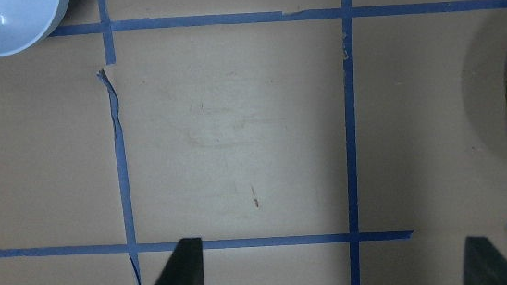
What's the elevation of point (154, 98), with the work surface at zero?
0.0 inches
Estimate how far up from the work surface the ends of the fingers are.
11.2 inches
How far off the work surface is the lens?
17.1 inches
